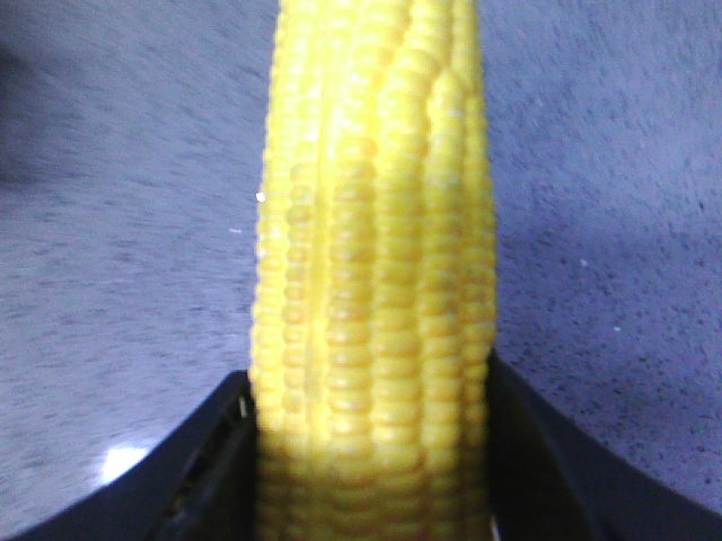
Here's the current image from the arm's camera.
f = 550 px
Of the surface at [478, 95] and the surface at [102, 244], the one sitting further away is the surface at [102, 244].
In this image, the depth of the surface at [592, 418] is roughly 10 inches.
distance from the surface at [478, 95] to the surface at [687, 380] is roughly 8 inches
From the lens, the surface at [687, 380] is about 10 inches away.
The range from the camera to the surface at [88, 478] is 10 inches.
